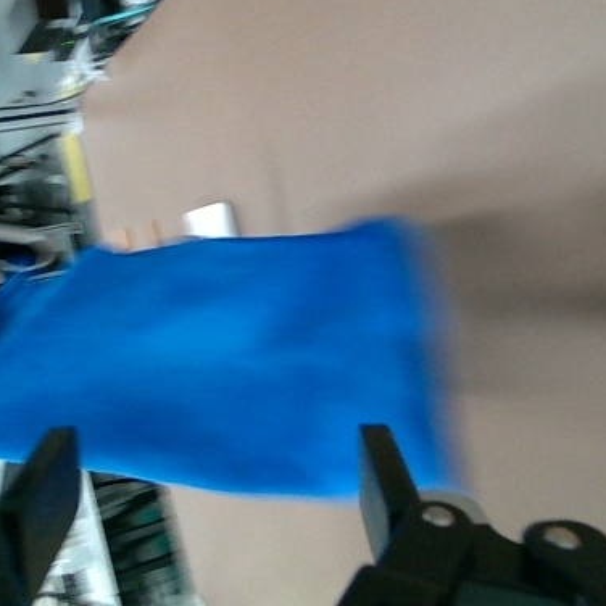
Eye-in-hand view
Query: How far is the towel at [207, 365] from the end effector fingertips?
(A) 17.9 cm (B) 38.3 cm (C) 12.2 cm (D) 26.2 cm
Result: (C)
